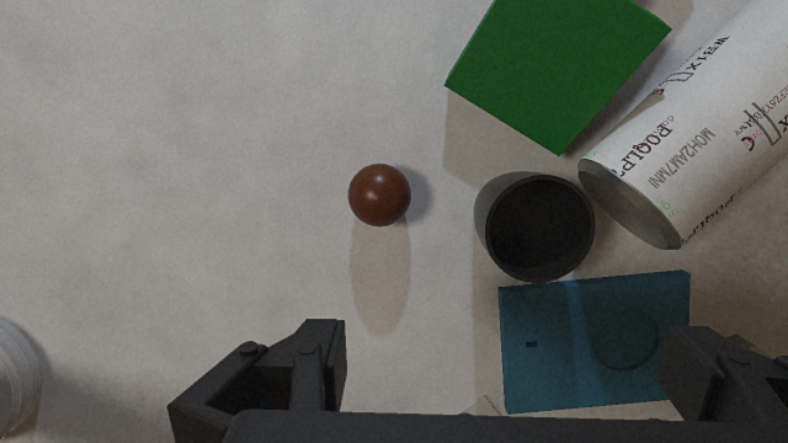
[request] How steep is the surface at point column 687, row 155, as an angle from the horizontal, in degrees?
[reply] roughly 22°
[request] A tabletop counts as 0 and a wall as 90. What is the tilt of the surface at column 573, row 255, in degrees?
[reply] roughly 88°
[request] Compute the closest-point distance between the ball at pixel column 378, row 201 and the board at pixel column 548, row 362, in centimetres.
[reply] roughly 7.7 cm
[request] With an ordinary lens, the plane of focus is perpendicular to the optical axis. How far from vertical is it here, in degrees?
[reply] roughly 79°
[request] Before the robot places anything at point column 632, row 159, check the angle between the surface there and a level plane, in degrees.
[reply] roughly 49°
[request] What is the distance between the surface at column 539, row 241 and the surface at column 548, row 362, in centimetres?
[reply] roughly 7.9 cm
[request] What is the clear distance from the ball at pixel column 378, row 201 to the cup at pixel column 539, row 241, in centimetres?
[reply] roughly 3.6 cm
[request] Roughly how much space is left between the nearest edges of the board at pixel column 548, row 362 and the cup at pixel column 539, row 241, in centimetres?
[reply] roughly 2.3 cm
